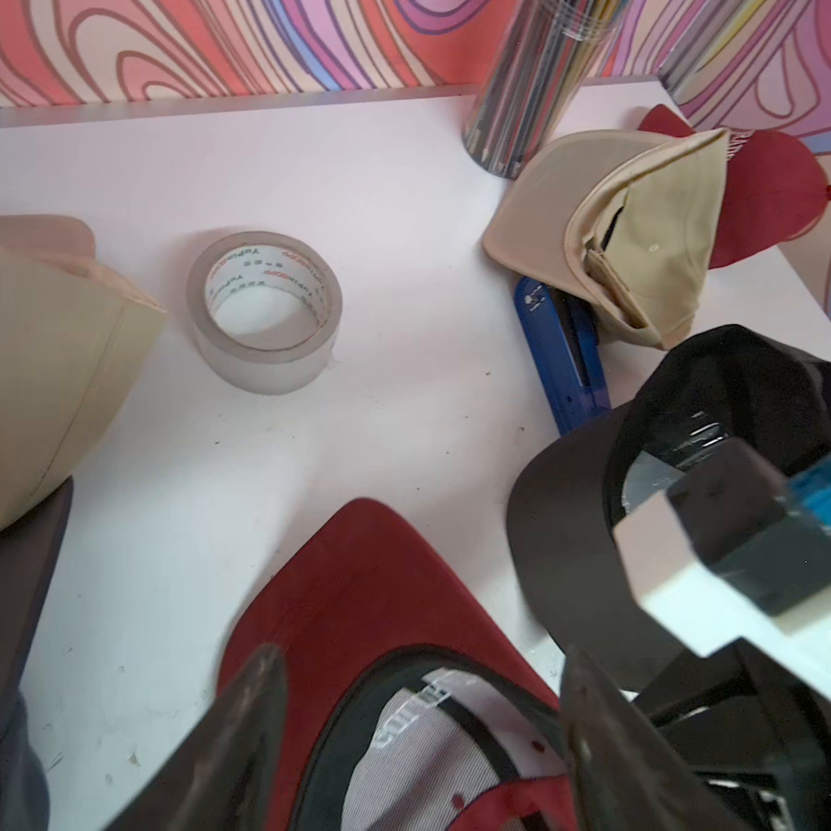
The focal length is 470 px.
Along the approach axis, how far is the tape roll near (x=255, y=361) ahead of the jaws, in millimeters? Answer: 211
Is the tape roll rightward of where the gripper currently is? Answer yes or no. Answer: no
I need the distance from the fingertips to the tan cap near (x=605, y=220). (Unit: millimeters) Answer: 425
